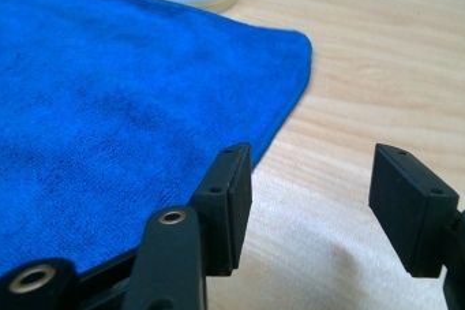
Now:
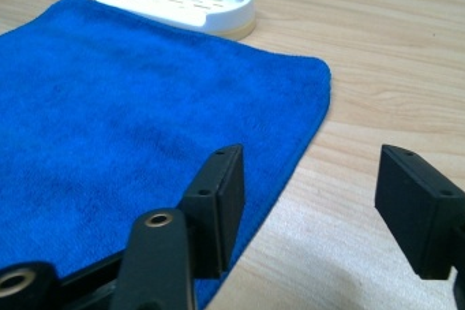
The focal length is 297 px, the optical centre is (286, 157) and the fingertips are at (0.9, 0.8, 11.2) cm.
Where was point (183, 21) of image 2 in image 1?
out of view
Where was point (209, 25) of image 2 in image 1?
out of view
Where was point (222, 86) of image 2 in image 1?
[199, 58]
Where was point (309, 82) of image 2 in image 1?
[290, 55]
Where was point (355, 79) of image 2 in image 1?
[337, 55]
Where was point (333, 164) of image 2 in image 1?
[311, 137]
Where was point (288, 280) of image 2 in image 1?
[260, 251]
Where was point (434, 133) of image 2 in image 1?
[414, 108]
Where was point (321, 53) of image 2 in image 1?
[303, 28]
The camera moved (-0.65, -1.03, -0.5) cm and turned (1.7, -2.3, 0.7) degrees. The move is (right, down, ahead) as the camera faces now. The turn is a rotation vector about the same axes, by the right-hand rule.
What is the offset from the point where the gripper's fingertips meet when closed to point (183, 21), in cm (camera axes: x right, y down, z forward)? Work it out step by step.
Same point in image 1: out of view, so can't triangulate
Depth ≈ 24.7 cm
Right of the camera ≈ -8.7 cm
Down from the camera ≈ -11.5 cm
From the fingertips = (right, down, depth) - fingertips = (-8.7, -11.5, 24.7) - (0.9, 0.8, 11.2) = (-9.6, -12.3, 13.5) cm
Would closing now pinch that exact spot? no
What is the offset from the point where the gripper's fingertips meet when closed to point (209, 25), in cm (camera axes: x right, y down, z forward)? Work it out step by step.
Same point in image 1: out of view, so can't triangulate
Depth ≈ 23.7 cm
Right of the camera ≈ -6.2 cm
Down from the camera ≈ -10.7 cm
From the fingertips = (right, down, depth) - fingertips = (-6.2, -10.7, 23.7) - (0.9, 0.8, 11.2) = (-7.1, -11.5, 12.5) cm
Would closing now pinch that exact spot? no
